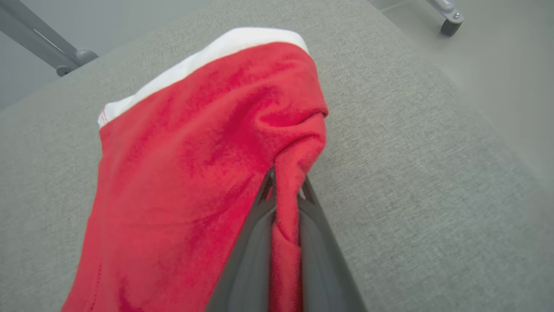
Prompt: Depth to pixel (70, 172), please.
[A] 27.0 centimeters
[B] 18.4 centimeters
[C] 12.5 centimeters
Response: [B] 18.4 centimeters

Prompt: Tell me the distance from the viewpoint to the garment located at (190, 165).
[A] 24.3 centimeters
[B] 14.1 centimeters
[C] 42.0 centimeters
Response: [B] 14.1 centimeters

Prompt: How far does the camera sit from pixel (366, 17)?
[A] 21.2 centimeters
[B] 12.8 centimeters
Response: [A] 21.2 centimeters

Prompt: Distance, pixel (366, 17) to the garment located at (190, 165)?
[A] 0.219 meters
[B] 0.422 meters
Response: [A] 0.219 meters

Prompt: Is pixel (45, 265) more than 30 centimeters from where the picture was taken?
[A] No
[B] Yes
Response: [A] No

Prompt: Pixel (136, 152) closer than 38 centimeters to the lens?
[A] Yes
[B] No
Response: [A] Yes

